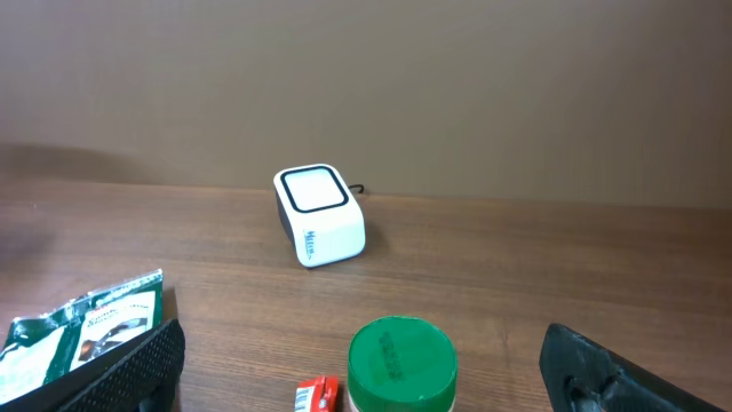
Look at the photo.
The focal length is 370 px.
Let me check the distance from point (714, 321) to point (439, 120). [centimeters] Somewhere around 39.3 centimeters.
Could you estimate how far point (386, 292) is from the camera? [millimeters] The camera is 405 millimeters from point (386, 292).
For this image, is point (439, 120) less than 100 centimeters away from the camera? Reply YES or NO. YES
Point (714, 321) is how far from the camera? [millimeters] Its depth is about 358 millimeters.
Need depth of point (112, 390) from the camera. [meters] I'd estimate 0.068 meters.
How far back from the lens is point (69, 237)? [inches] Approximately 20.6 inches.
